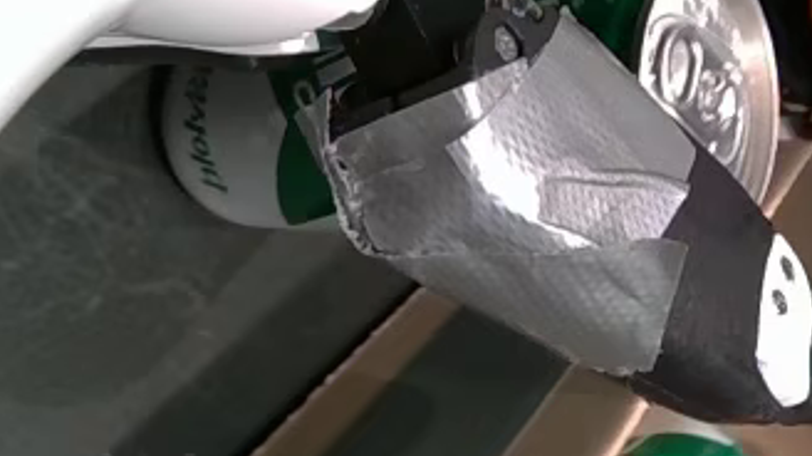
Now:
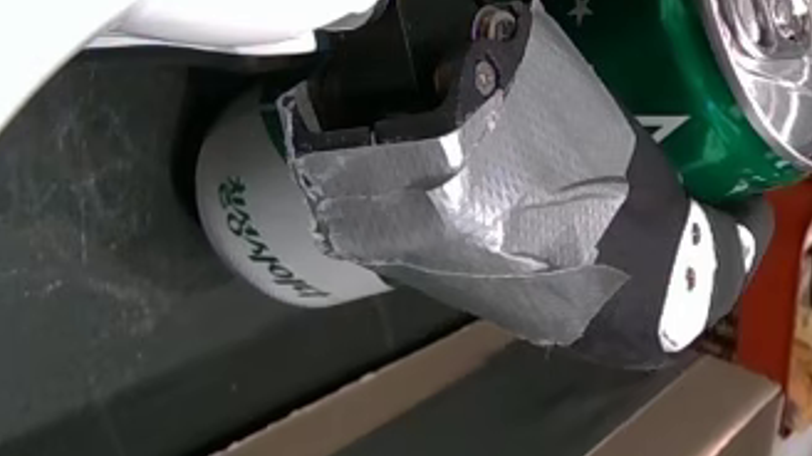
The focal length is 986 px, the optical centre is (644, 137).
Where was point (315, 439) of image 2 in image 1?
[398, 347]
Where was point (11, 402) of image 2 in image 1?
[108, 409]
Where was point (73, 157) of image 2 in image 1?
[54, 188]
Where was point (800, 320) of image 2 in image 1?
out of view
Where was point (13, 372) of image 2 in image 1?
[97, 385]
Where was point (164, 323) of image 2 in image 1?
[215, 298]
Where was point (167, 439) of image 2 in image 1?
[268, 393]
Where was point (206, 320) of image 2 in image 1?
[254, 283]
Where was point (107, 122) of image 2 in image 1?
[70, 147]
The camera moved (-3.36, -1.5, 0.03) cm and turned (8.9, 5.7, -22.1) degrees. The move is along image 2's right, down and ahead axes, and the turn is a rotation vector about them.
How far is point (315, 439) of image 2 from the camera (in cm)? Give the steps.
In image 1: (398, 347)
Lens distortion: small
With the camera's turn undone = (398, 347) rotated by (-8.9, -5.7, 22.1) degrees = (184, 382)
Shift in x = 184 - 315 = -131 px
Pixels from centre = 184 - 644 = -460 px
Depth = (focal length * move right - pixels from centre * move ahead) / shift = (986 * (-3.36) - (-460) * 0.03) / (-131) = (-3312.96 - (-13.8)) / (-131) = -3299.16 / (-131) = 25.2 cm
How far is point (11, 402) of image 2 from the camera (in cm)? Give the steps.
In image 1: (108, 409)
Lens distortion: too large to triangulate
Depth ≈ 20.1 cm
